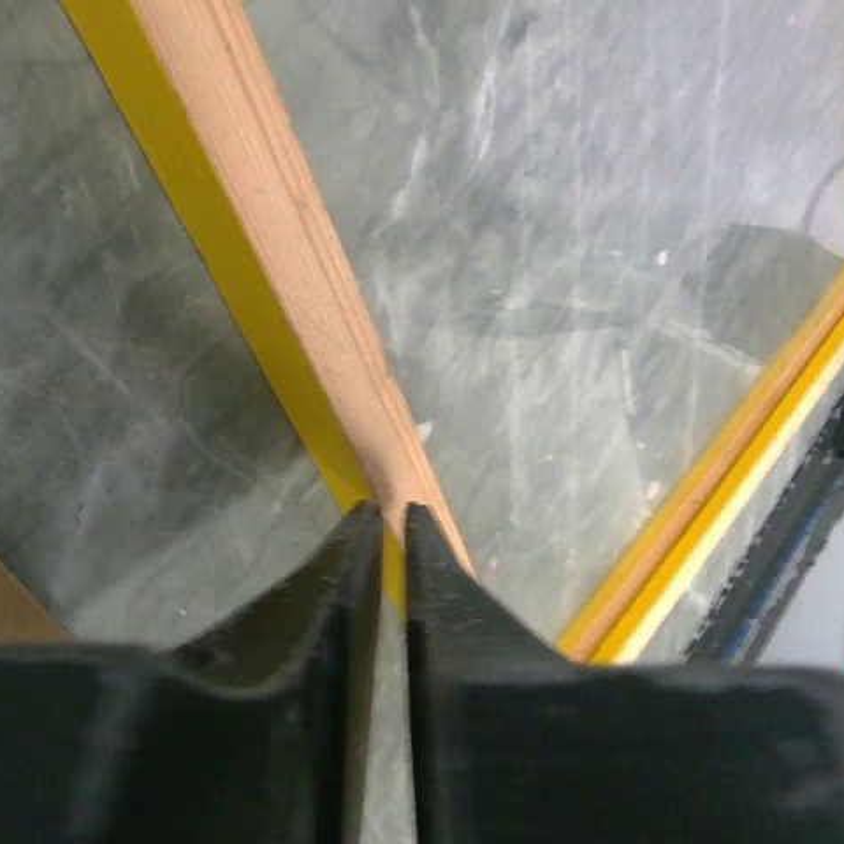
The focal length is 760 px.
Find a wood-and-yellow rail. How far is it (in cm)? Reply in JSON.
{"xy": [245, 211], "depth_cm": 11.8}
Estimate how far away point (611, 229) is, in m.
0.219
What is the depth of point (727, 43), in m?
0.233
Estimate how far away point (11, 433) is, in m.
0.117
